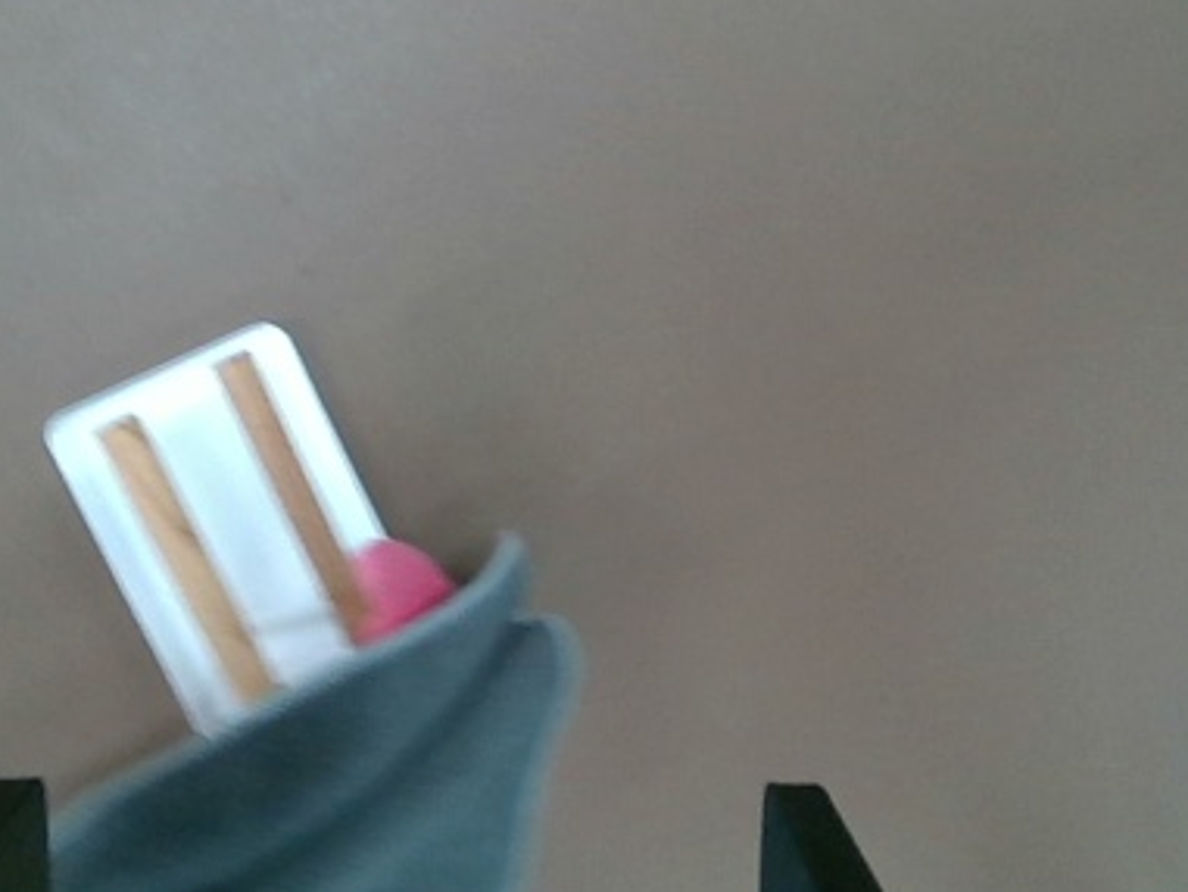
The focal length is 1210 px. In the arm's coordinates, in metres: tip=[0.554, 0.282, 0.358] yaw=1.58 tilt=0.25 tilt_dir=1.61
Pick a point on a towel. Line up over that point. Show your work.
Towel: pixel (350, 831)
Going straight down, the gripper lands at: (255, 434)
Offset right in the picture ≈ 0.020 m
Offset up in the picture ≈ -0.118 m
Picture right, in the arm's axes = (cos(yaw), sin(yaw)) = (cos(1.58), sin(1.58)) = (-0.009, 1.000)
Picture up, in the arm's axes = (-sin(yaw), cos(yaw)) = (-1.000, -0.009)
Move = offset right * picture right + offset up * picture up = 0.020 * (-0.009, 1.000) + (-0.118) * (-1.000, -0.009) = (0.118, 0.021) m
New position = tip + move = (0.554, 0.282) + (0.118, 0.021) = (0.672, 0.303) m
Length of the move = sqrt(0.118^2 + 0.021^2) = 0.120 m
Lined up already (within 0.02 m)? 0.120 >= 0.02, so no
